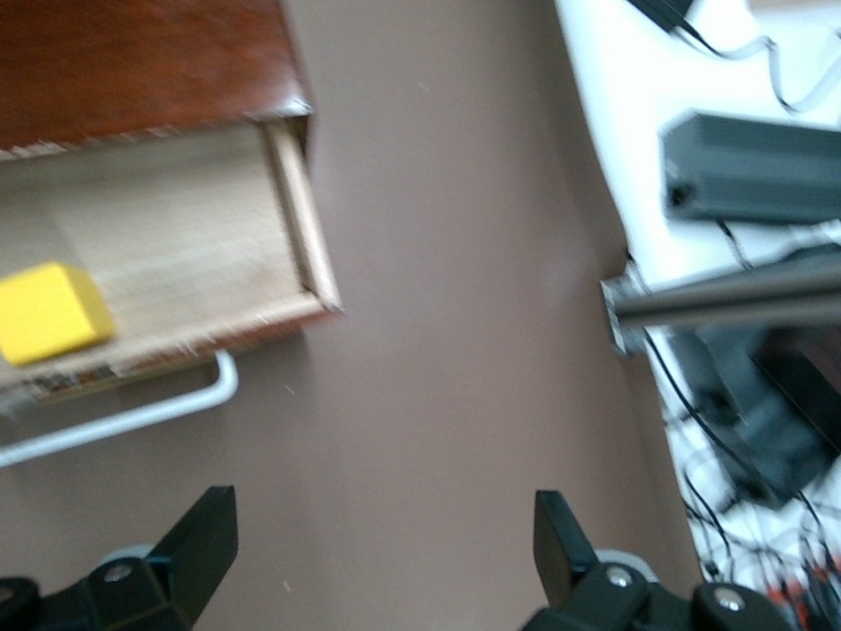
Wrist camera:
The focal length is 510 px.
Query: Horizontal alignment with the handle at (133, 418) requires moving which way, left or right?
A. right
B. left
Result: B.
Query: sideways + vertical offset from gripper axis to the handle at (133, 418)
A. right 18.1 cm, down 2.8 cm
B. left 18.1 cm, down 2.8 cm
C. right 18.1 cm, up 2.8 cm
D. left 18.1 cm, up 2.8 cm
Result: B.
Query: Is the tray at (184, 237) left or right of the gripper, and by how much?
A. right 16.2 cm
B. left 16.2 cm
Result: B.
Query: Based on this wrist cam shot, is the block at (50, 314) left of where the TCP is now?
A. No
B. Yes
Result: B.
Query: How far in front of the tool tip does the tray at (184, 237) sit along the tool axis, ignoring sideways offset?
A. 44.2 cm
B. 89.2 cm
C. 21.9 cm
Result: C.
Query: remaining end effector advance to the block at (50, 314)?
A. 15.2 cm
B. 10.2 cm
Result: A.
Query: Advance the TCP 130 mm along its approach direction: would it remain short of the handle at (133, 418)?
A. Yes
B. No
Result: A.
